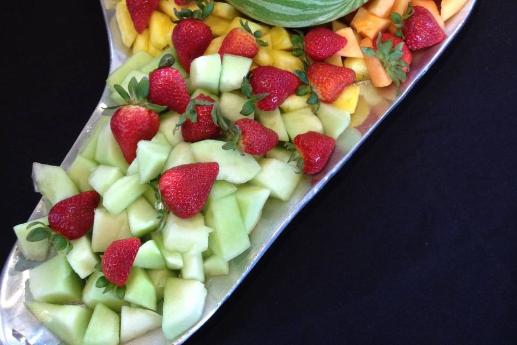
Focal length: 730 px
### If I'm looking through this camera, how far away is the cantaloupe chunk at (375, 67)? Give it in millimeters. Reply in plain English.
The cantaloupe chunk at (375, 67) sits about 604mm away.

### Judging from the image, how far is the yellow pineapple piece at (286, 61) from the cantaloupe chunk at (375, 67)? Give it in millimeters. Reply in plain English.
It's about 74mm.

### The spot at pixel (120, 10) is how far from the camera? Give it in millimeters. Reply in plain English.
Approximately 652mm.

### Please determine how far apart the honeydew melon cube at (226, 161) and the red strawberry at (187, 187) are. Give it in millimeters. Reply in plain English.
Around 42mm, point to point.

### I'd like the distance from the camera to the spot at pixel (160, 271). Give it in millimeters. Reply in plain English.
Maybe 548mm.

